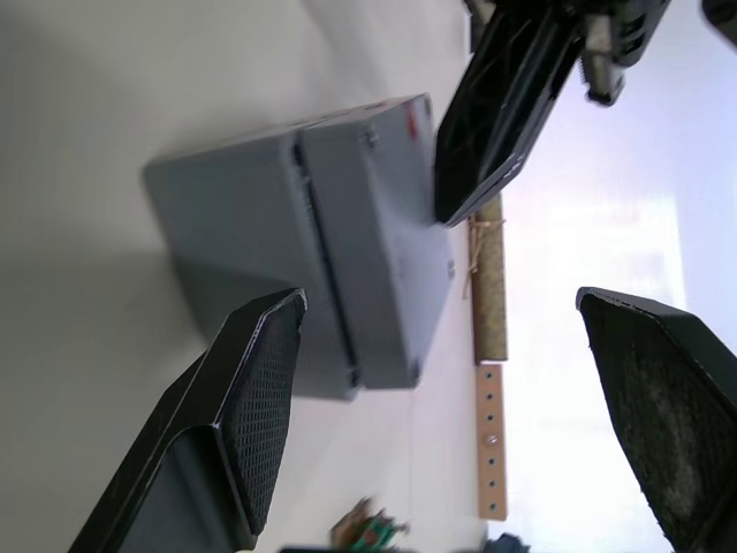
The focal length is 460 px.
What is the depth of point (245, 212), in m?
0.104
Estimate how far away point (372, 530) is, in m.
0.218
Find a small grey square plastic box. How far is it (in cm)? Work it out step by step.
Pixel: (316, 204)
Edge pixels: (284, 126), (344, 398)
Apparent size = √((344 − 284)² + (398 − 126)²) = 279 px
True size ≈ 6.8 cm
Depth = focal length × true size ÷ apparent size = 460 × 6.8 ÷ 279 = 11.2 cm
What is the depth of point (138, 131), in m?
0.103
